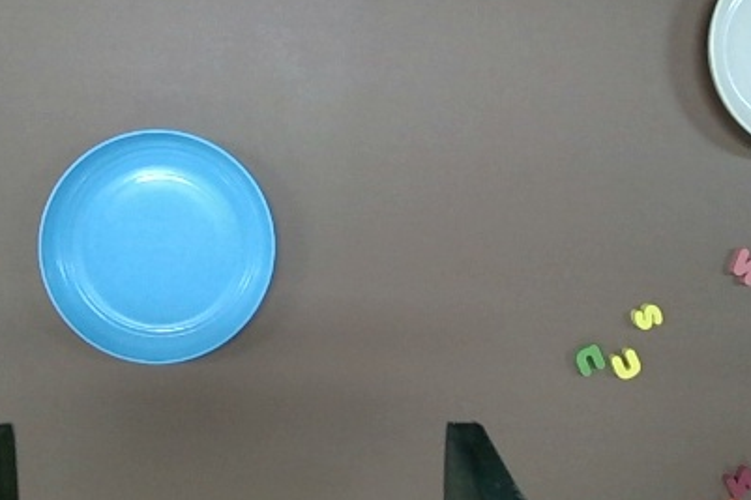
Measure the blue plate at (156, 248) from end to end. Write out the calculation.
Real size ≈ 19.9 cm
Edges: (73, 330), (240, 163)
Size in pixels = sqrt((240 - 73)^2 + (330 - 163)^2) = 236 px
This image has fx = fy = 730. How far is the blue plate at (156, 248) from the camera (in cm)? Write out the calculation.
Distance = focal length * real size / size in pixels = 730 * 19.9 / 236 = 61.6 cm
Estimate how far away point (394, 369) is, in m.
0.644
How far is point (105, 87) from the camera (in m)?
0.630
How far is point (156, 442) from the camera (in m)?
0.634
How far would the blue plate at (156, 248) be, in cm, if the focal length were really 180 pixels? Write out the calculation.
Distance = focal length * real size / size in pixels = 180 * 19.9 / 236 = 15.2 cm
